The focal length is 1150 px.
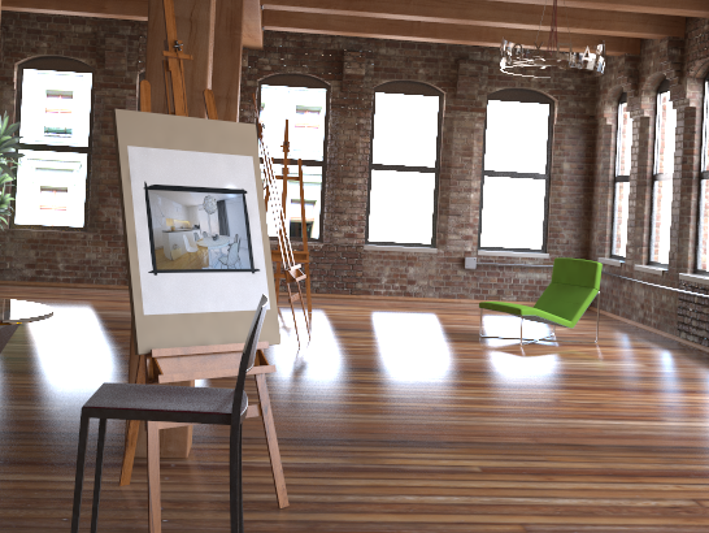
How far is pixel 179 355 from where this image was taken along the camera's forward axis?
14.9 ft

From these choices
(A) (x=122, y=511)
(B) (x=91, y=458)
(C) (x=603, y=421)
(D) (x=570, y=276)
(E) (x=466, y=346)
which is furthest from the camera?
(D) (x=570, y=276)

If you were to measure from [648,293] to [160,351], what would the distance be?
905 centimetres

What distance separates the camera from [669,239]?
489 inches

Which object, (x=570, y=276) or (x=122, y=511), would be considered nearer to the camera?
(x=122, y=511)

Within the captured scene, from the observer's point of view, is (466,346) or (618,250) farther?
(618,250)

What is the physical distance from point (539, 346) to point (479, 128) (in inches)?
197

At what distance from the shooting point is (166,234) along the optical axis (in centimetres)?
458

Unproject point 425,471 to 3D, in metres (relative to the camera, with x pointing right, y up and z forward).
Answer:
(0.34, -0.96, 5.49)

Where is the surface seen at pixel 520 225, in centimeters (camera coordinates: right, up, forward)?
(219, 54, 1513)

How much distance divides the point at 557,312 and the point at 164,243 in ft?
23.0

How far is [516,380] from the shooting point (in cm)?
845

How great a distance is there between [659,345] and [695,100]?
2.54 metres

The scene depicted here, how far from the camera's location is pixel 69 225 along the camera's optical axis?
48.3 feet

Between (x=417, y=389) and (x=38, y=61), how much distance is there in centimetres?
867

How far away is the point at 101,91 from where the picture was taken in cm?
1449

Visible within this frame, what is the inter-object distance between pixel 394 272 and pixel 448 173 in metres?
1.46

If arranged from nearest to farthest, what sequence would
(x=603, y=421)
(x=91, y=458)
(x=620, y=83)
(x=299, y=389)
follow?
(x=91, y=458)
(x=603, y=421)
(x=299, y=389)
(x=620, y=83)

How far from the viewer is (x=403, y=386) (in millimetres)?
7947

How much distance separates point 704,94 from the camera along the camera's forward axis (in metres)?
11.5

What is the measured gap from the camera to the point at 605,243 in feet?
47.7

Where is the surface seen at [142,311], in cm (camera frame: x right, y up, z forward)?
(-80, -17, 444)

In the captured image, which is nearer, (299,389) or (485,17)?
(299,389)
